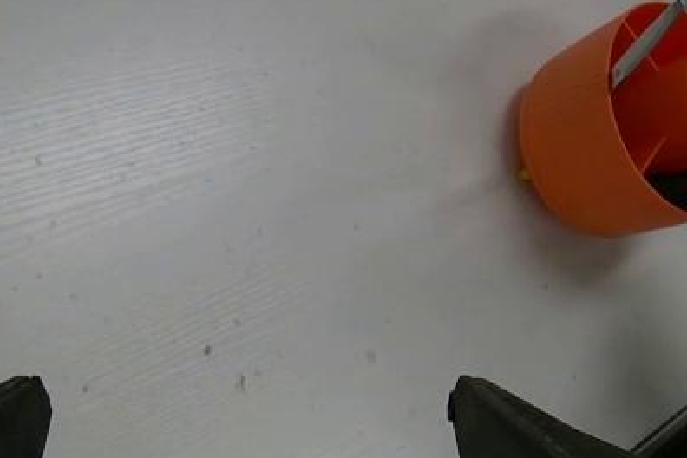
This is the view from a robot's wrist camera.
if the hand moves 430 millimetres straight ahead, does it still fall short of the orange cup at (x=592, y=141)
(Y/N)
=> N
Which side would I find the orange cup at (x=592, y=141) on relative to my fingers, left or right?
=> Right
